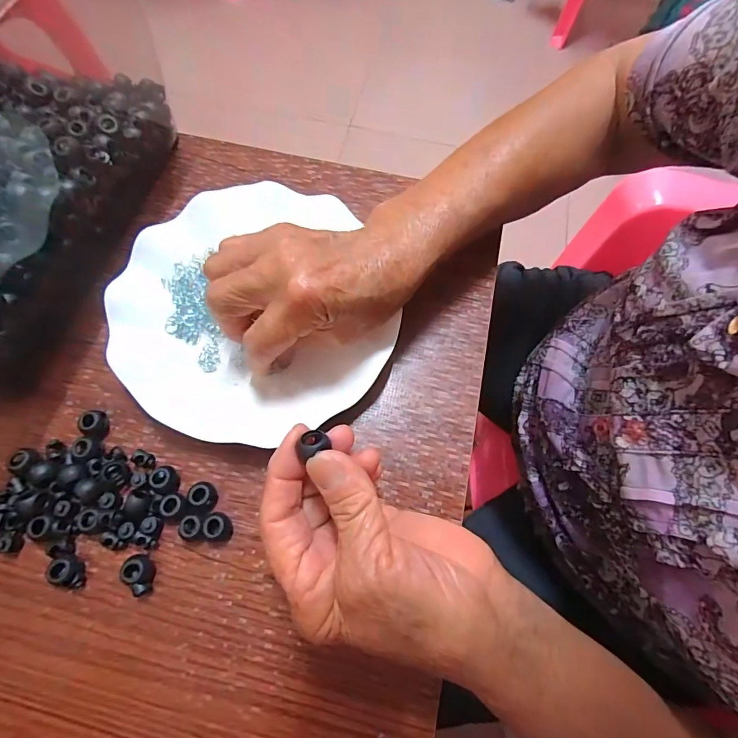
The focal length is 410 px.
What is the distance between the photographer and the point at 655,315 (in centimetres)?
22.2

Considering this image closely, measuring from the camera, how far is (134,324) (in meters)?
0.262

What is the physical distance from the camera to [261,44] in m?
1.464

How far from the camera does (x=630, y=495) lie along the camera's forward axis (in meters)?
0.223

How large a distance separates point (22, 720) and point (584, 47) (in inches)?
74.96

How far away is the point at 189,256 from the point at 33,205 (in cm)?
8.5

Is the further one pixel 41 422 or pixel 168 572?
pixel 41 422

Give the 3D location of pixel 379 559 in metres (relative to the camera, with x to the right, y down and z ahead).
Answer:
(0.004, 0.075, 0.160)

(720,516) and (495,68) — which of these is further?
(495,68)

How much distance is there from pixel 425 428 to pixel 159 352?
0.894 metres

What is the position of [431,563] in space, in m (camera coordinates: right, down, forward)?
(0.025, 0.078, 0.163)

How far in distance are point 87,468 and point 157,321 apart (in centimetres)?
9.8

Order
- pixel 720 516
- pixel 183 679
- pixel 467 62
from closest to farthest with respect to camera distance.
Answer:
pixel 720 516, pixel 183 679, pixel 467 62

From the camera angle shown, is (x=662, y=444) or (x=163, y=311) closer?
(x=662, y=444)

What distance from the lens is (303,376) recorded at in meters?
0.261

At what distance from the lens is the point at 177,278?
0.281m

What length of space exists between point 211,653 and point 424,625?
0.441 feet

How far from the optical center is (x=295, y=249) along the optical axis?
0.208m

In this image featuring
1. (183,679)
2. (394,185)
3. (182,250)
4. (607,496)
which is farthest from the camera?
(394,185)

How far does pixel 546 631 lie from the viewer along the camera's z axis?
0.585 feet

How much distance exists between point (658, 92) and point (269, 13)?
168.7cm

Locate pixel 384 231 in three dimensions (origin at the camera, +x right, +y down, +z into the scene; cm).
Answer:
(0.9, -7.8, 23.1)

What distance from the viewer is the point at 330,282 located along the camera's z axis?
20.3cm
